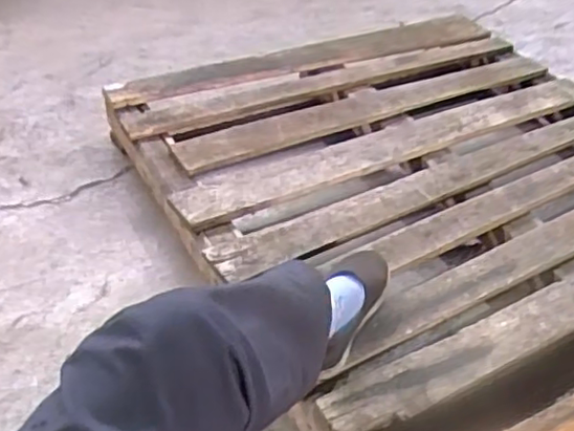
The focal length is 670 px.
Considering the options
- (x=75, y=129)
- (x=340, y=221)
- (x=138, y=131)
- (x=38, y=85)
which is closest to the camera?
(x=340, y=221)

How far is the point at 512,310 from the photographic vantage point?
920 mm

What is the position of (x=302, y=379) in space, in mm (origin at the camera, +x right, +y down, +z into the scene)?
(15, 159, 648)

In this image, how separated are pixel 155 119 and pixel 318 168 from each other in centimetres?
38.2

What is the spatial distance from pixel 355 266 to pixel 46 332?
50.8 centimetres

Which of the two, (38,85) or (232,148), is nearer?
(232,148)

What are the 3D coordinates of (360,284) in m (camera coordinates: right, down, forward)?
(0.097, 0.091, 0.876)

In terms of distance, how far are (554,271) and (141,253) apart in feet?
2.291

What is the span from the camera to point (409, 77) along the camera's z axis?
1.534m

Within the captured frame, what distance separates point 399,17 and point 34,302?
4.770 ft

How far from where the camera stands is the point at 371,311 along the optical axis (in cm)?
91.5

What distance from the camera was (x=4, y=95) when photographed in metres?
1.706

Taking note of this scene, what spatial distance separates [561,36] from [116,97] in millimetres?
1238

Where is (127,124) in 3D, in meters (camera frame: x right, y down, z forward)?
(-0.325, -0.186, 1.438)

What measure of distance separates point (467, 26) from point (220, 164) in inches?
30.22

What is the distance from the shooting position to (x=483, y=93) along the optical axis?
139.6 centimetres

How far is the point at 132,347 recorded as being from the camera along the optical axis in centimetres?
45.7

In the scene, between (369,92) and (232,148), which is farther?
(369,92)

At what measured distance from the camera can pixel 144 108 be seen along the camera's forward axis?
1.435 m

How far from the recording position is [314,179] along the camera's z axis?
1.203 metres

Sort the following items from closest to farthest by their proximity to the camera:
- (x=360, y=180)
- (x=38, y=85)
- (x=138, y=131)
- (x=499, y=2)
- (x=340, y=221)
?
1. (x=340, y=221)
2. (x=360, y=180)
3. (x=138, y=131)
4. (x=38, y=85)
5. (x=499, y=2)

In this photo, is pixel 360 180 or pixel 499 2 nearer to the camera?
pixel 360 180

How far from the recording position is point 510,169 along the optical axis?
122.3 cm
